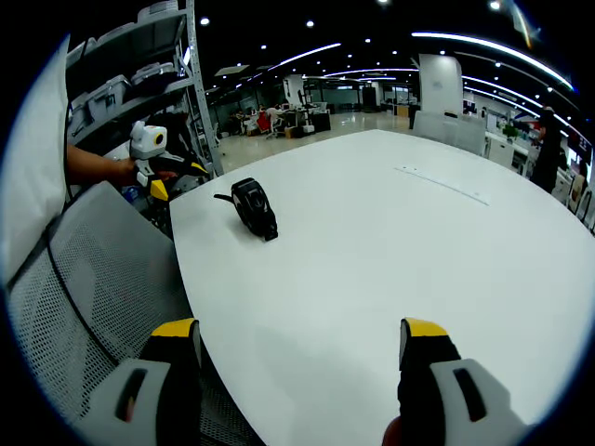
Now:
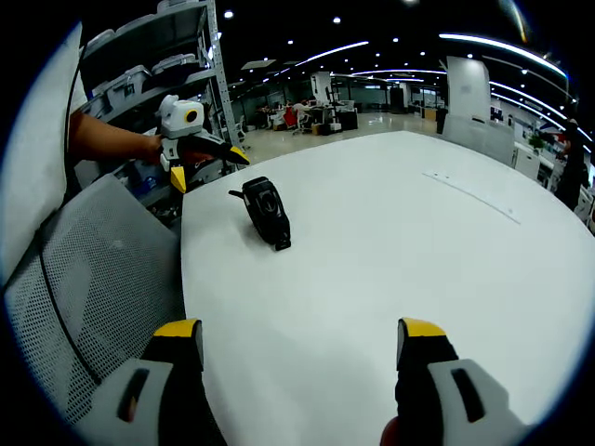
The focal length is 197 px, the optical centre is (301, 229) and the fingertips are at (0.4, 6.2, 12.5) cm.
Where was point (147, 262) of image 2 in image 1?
[145, 263]
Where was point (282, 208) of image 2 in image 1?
[268, 204]
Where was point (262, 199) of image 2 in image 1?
[251, 196]
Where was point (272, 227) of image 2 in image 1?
[261, 221]
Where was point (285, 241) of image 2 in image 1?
[273, 232]
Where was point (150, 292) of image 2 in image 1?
[153, 288]
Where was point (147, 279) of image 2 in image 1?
[147, 278]
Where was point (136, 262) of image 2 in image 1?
[135, 264]
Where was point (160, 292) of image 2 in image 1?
[161, 288]
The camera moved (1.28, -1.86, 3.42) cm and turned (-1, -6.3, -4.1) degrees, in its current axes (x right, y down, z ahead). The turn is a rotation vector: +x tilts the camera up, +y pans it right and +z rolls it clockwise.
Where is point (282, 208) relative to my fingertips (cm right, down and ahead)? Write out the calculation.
Same point in image 1: (268, 204)
Lens distortion: small
Corrected for the turn = (268, 204) rotated by (1, 6.3, 4.1) degrees = (292, 199)
Disparity in x = 292 − 282 = 10 px
Pixels from centre = 292 − 301 = -9 px
Depth = (focal length × move right − pixels from centre × move ahead) / disparity = (197 × 1.28 − (-9) × 3.42) / 10 = (252.16 − (-30.78)) / 10 = 282.94 / 10 = 28.3 cm
Right of the camera = (x − centre x) × depth / focal length = (282 − 301) × 28.3 / 197 = -2.7 cm
Down from the camera = (y − centre y) × depth / focal length = (208 − 229) × 28.3 / 197 = -3.0 cm
From the fingertips = (right, down, depth) − fingertips = (-2.7, -3.0, 28.3) − (0.4, 6.2, 12.5) = (-3.1, -9.2, 15.8) cm
Between the fingers? no
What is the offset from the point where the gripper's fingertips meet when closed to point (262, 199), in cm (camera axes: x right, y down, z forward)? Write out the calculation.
Same point in image 1: (251, 196)
Lens distortion: too large to triangulate
Estimated depth ≈ 26.8 cm
Right of the camera ≈ -5.4 cm
Down from the camera ≈ -4.3 cm
From the fingertips = (right, down, depth) − fingertips = (-5.4, -4.3, 26.8) − (0.4, 6.2, 12.5) = (-5.8, -10.5, 14.3) cm
Between the fingers? no
